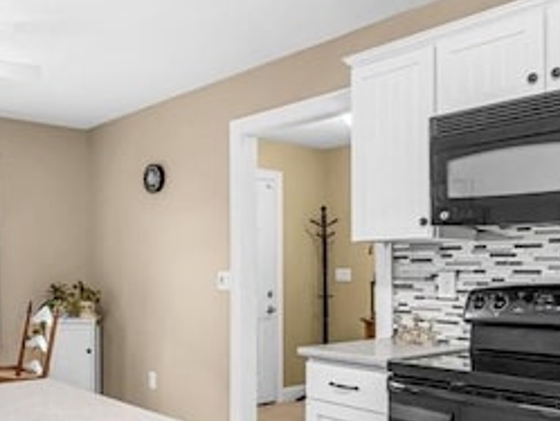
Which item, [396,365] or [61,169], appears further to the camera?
[61,169]

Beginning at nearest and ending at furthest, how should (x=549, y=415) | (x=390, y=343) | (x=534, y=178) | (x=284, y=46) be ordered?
1. (x=549, y=415)
2. (x=534, y=178)
3. (x=390, y=343)
4. (x=284, y=46)

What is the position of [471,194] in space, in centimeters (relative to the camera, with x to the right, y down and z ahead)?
(67, -4, 267)

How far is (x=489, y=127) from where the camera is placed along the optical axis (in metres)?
2.65

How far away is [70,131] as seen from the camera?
5410mm

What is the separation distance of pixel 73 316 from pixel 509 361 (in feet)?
11.1

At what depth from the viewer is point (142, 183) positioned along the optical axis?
4.93 metres

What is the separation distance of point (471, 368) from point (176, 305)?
8.38ft

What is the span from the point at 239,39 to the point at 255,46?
14 centimetres

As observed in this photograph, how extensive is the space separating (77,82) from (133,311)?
178 cm

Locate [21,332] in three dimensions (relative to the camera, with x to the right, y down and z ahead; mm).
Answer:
(-2048, 960, 4925)

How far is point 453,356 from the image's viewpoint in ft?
8.73

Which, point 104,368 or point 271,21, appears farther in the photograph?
point 104,368

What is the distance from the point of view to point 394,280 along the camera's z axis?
10.7 feet

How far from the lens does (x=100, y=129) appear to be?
540 centimetres

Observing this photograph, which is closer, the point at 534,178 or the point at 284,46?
the point at 534,178

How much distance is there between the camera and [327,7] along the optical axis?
3.31 m

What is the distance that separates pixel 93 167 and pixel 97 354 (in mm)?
1573

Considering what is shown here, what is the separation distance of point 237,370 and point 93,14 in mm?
2207

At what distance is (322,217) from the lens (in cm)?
671

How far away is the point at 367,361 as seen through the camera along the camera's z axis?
2.56 metres

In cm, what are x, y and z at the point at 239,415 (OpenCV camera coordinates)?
(-26, 126, 402)

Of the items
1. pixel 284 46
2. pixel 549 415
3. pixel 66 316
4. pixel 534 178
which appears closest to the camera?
pixel 549 415
